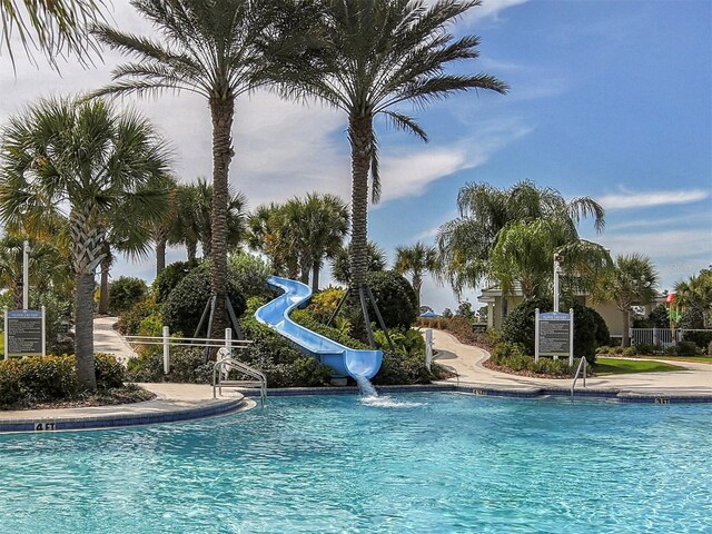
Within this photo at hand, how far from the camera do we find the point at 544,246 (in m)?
22.9

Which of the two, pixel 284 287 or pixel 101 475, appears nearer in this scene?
pixel 101 475

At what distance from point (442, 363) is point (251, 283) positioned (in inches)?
375

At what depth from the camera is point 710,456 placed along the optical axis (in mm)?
10430

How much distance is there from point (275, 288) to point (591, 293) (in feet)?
45.0

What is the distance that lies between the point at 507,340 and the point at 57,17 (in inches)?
820

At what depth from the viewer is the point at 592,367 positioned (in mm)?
22734

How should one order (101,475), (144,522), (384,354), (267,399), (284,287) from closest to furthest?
(144,522)
(101,475)
(267,399)
(384,354)
(284,287)

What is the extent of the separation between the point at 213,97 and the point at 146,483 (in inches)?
517

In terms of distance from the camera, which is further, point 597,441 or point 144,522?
point 597,441

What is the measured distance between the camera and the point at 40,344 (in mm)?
15711

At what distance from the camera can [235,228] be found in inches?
1351

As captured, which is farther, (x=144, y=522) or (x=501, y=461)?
(x=501, y=461)

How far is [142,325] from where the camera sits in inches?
936

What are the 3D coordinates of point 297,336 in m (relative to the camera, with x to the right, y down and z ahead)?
(-1.70, 2.02, 20.33)

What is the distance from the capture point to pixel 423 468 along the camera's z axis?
9312 millimetres

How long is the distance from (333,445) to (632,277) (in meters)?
28.6

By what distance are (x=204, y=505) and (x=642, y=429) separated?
8.73 meters

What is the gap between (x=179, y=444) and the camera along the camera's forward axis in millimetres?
10508

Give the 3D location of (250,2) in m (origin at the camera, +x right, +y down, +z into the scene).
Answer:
(-2.69, -6.77, 17.92)

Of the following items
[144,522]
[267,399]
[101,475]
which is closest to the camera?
[144,522]

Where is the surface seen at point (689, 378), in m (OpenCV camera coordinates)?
(9.88, 3.32, 20.73)

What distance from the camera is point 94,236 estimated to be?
1362 cm
